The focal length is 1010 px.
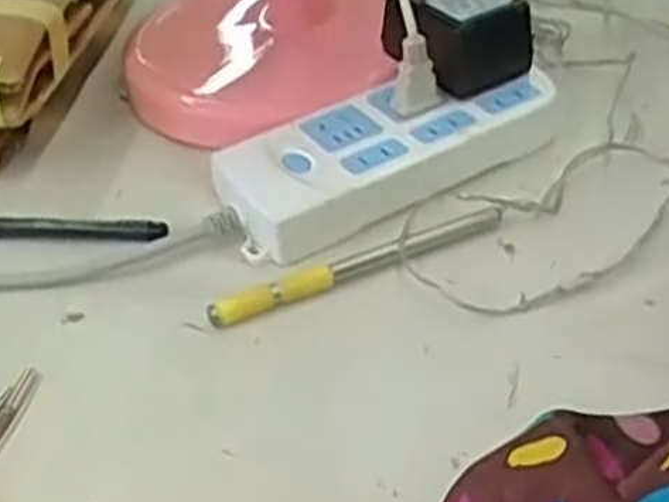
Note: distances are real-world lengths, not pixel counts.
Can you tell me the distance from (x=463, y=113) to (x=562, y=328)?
14.4cm

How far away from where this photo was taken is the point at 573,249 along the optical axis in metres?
0.478

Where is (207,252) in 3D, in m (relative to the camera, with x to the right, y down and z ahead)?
(-0.063, 0.001, 0.499)

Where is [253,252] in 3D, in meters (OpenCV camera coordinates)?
(-0.040, 0.001, 0.501)

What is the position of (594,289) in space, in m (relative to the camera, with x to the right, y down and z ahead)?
(0.116, 0.017, 0.449)

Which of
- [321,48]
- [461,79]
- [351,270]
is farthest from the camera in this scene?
[321,48]

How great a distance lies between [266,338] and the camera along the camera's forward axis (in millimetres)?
456

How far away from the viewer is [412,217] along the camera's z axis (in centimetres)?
49.4

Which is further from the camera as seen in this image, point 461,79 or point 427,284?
point 461,79

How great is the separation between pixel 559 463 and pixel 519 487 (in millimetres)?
12

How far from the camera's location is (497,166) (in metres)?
0.512

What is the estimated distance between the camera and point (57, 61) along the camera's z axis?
0.590 metres

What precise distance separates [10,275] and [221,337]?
0.120 m

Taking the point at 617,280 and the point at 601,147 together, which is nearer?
the point at 617,280

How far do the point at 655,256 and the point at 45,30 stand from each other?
0.350 metres

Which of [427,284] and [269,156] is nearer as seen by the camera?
[427,284]

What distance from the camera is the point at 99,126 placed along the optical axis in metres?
0.612

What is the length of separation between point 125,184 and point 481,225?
0.673 feet

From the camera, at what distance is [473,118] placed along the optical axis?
20.84 inches

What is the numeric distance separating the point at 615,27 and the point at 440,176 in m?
0.182

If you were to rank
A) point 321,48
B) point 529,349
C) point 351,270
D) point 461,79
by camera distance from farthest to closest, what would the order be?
point 321,48, point 461,79, point 351,270, point 529,349

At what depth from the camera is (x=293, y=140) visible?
52.9 cm

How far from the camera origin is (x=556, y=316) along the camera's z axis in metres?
0.444
